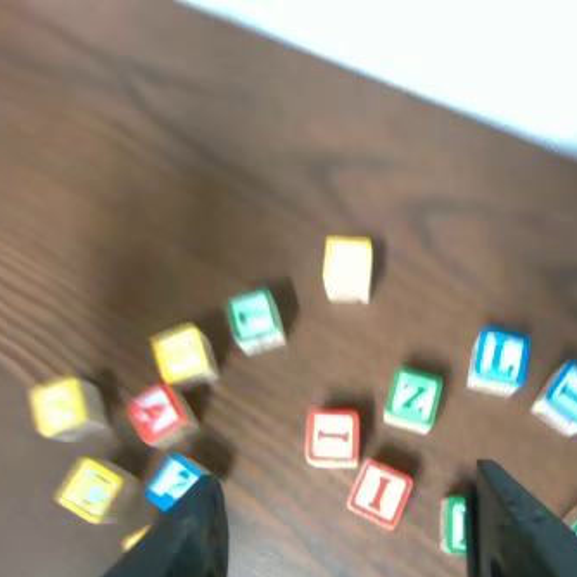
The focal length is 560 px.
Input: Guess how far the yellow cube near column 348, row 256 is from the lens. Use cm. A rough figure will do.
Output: 38 centimeters or so.
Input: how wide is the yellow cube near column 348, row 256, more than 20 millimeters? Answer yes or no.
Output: yes
